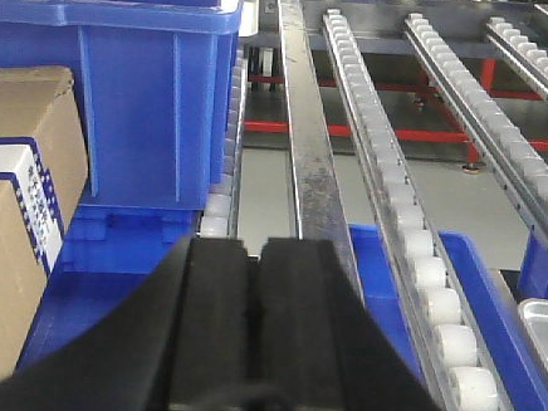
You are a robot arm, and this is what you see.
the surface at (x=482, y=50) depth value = 121.4 centimetres
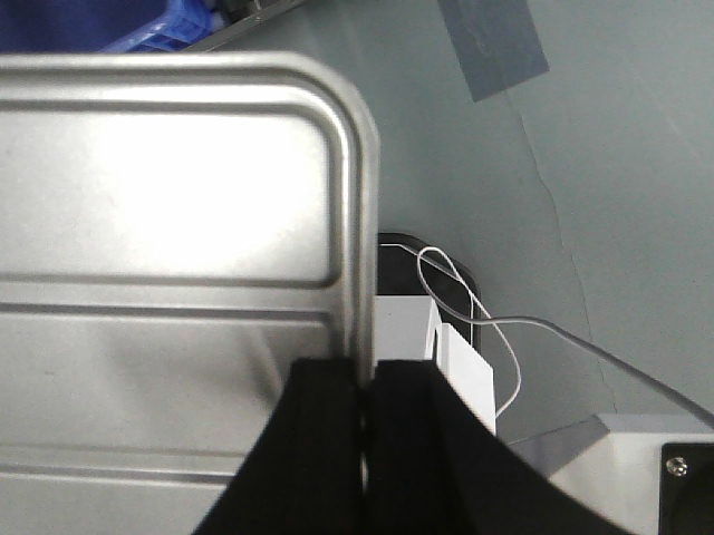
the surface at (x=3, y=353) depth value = 13.1 centimetres
